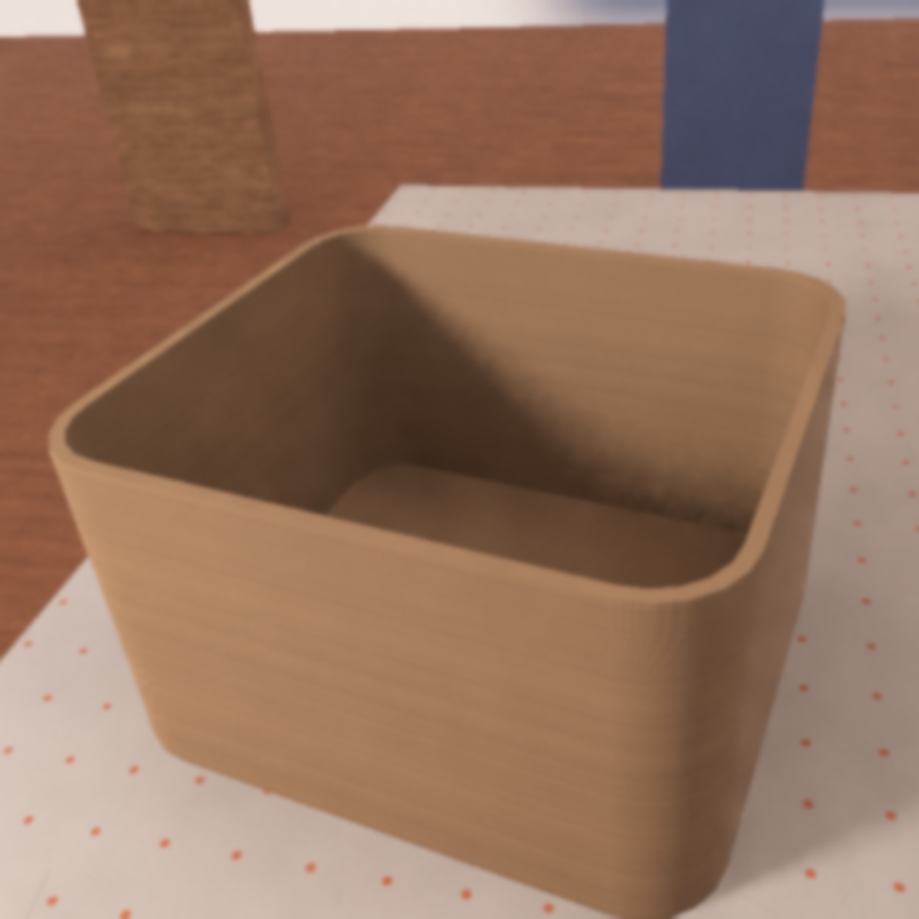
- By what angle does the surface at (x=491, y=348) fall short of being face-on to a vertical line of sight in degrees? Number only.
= 90
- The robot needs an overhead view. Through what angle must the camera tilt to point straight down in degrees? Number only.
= 56
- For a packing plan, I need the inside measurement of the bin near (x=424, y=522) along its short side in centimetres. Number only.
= 15
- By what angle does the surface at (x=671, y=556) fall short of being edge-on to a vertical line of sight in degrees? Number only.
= 90
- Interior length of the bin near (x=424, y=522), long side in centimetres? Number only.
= 17
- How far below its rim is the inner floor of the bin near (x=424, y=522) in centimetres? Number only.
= 10
